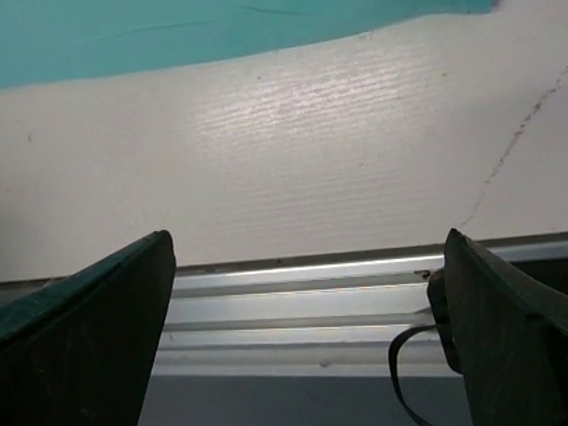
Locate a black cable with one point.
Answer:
(393, 364)

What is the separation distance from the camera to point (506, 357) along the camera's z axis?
97 mm

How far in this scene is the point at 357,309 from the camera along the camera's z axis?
0.340 meters

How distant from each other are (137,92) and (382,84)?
0.145 metres

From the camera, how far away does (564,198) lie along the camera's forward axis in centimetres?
25.5

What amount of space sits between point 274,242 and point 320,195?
4.9 centimetres

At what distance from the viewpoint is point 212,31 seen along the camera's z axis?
11.01 inches

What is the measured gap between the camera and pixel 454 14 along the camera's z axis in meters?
0.231

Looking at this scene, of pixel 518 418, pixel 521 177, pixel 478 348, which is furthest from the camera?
pixel 521 177

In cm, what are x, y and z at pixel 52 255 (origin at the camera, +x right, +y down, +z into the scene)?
(-17.4, 3.1, 42.8)

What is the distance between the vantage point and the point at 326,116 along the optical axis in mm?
281

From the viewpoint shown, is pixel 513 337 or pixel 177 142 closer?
pixel 513 337

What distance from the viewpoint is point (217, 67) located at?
0.290 m

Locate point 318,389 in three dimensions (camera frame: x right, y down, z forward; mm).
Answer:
(24, 122, 389)

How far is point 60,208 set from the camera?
39.6cm

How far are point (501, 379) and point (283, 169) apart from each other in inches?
8.65

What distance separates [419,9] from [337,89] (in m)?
0.057

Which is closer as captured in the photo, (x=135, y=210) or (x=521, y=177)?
(x=521, y=177)
